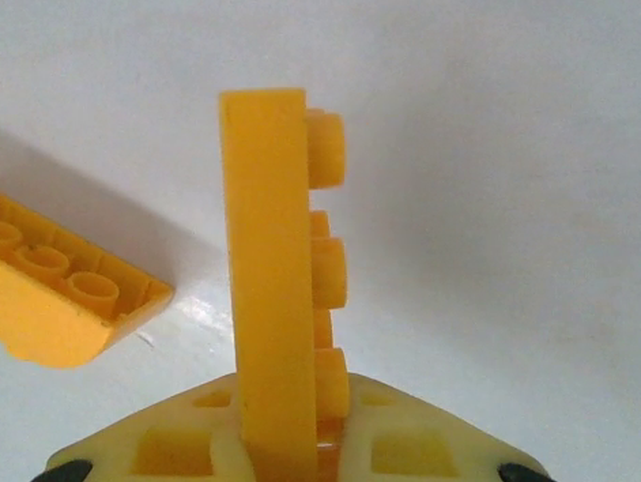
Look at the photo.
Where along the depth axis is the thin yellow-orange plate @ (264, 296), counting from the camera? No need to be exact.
6 centimetres.
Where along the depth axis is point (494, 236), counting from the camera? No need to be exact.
13 centimetres.
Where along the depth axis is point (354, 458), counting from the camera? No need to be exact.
7 centimetres.
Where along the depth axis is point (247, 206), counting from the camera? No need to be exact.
6 centimetres.
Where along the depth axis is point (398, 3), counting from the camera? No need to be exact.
12 centimetres.
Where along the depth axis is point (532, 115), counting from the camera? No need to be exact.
12 centimetres.
